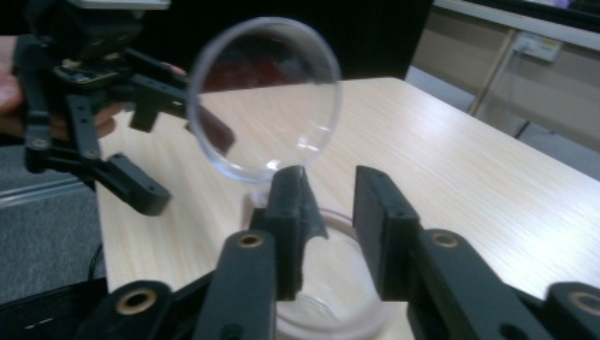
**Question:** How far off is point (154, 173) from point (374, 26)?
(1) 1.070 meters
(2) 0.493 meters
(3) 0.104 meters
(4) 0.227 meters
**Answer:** 1

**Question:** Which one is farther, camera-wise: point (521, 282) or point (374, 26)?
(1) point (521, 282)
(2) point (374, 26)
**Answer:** 2

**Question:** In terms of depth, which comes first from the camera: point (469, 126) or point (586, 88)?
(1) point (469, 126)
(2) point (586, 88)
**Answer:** 1

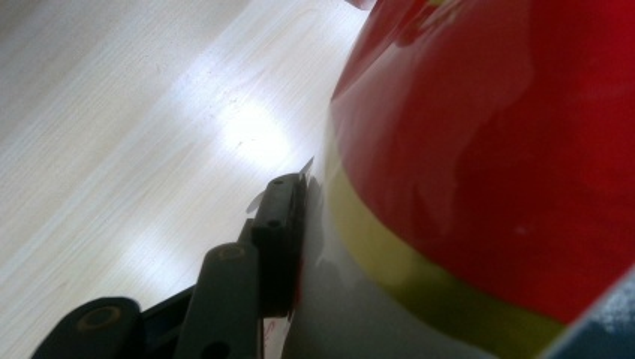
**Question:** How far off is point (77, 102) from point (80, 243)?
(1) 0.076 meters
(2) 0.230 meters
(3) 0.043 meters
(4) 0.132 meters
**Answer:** 4

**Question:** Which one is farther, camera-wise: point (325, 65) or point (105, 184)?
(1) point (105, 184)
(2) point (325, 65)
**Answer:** 2

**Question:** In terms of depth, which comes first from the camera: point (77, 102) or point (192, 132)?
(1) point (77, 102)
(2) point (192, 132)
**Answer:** 1

